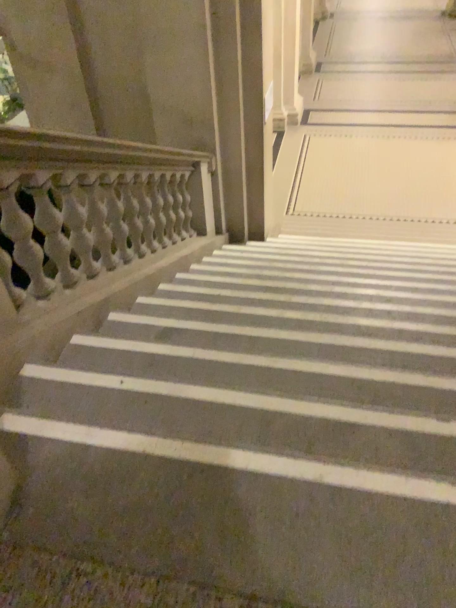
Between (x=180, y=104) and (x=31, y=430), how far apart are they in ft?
11.0

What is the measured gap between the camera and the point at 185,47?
3.86 meters

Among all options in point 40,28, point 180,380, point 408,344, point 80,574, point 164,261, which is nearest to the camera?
point 80,574

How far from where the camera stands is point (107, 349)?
2084 mm

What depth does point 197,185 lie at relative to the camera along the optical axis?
4.13 meters

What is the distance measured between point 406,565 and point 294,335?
52.7 inches

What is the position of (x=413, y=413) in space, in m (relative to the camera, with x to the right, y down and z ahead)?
(0.60, 0.37, 1.62)

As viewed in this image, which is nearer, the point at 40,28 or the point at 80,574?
the point at 80,574

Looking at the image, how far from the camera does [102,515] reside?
4.03 feet

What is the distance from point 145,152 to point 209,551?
224cm

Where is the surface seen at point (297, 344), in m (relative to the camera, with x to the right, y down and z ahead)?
(0.31, 0.21, 2.25)

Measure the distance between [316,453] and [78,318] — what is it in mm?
1313

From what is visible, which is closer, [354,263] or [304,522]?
[304,522]

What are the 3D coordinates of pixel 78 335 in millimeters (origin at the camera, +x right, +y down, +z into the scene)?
(-640, 161, 2170)

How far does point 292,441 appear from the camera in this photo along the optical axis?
1.36 m

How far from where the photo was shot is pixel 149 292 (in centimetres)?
296

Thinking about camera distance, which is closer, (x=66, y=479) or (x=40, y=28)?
(x=66, y=479)

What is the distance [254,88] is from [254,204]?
3.58 feet

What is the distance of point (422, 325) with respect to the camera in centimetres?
253

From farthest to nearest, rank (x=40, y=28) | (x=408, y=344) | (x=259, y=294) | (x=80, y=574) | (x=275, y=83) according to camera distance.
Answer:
(x=275, y=83), (x=40, y=28), (x=259, y=294), (x=408, y=344), (x=80, y=574)

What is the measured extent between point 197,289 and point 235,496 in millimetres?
1963

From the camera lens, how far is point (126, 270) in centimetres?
290

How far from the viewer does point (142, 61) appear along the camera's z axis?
402cm
